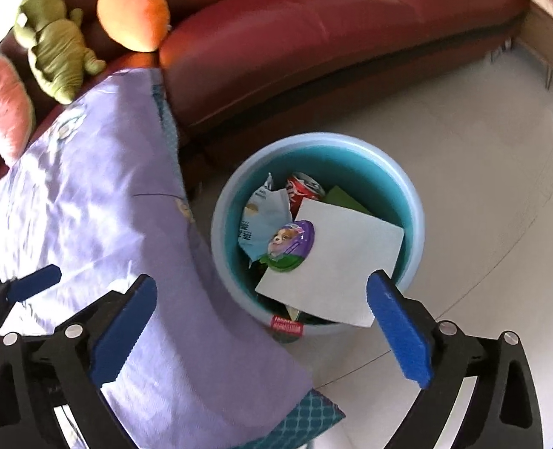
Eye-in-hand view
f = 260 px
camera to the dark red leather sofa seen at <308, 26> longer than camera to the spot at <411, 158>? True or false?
False

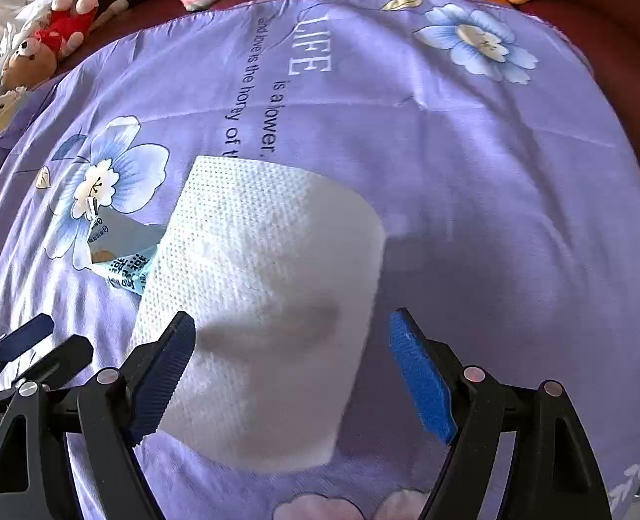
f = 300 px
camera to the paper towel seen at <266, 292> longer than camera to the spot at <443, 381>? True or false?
True

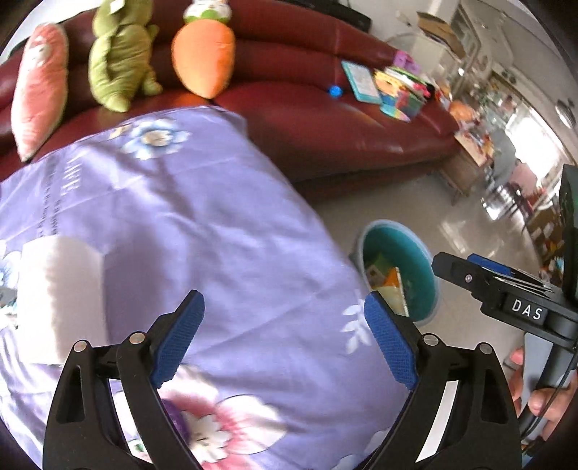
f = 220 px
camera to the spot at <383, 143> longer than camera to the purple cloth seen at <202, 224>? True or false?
True

